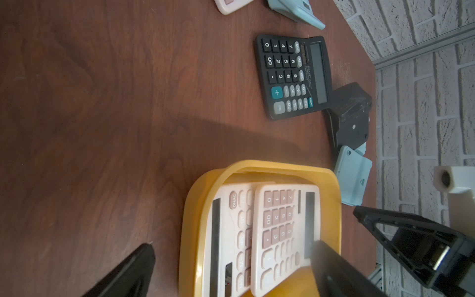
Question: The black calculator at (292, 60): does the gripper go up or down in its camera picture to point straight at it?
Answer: up

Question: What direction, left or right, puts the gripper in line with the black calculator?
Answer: right

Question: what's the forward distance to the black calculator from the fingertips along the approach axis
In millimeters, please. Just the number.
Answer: 238

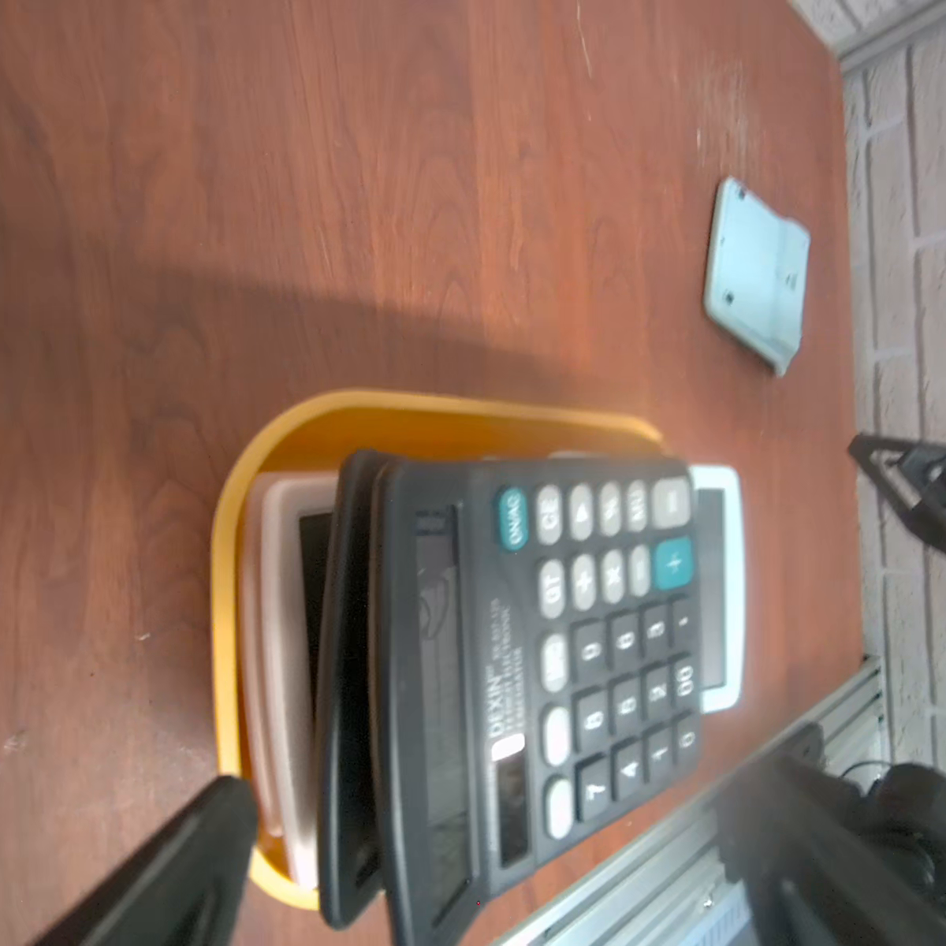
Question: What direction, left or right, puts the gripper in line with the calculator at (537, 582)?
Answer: right

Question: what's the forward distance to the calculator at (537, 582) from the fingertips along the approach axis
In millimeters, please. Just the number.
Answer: 68

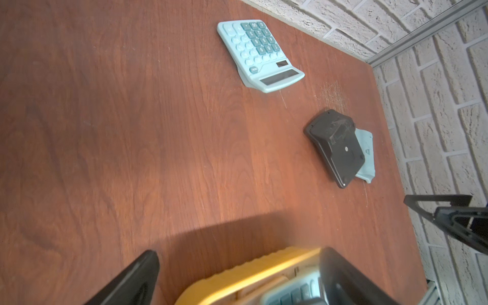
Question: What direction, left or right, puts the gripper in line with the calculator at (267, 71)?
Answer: right

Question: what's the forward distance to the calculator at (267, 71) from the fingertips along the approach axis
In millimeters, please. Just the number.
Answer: 276

